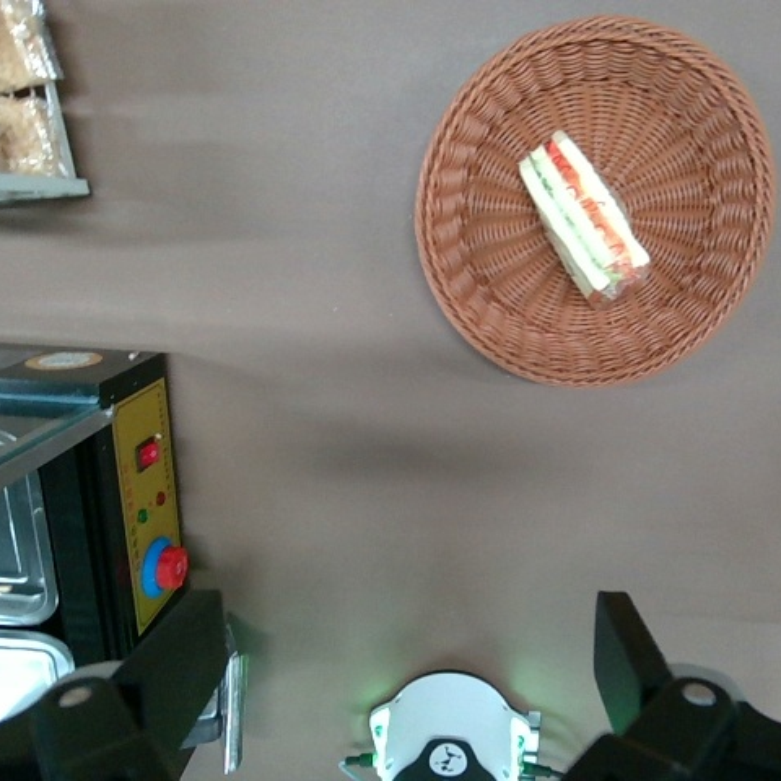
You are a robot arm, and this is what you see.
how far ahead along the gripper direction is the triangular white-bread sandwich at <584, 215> Around 35.0 centimeters.
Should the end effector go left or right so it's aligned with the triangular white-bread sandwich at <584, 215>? Right.
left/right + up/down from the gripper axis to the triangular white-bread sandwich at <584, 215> Right by 10.9 centimeters, up by 13.8 centimeters.
